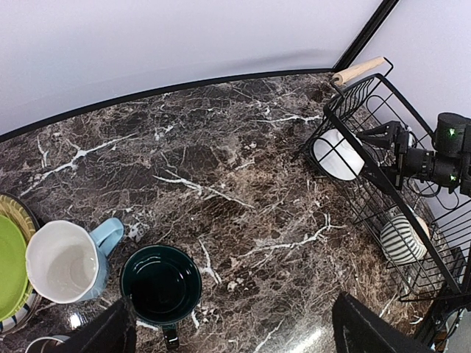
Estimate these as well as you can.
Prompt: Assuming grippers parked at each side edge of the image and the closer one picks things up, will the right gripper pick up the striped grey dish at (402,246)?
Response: yes

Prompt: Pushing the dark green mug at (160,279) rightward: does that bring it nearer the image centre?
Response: yes

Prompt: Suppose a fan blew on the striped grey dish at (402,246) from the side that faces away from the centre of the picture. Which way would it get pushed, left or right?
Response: left

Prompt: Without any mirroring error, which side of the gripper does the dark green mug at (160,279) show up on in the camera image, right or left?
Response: left

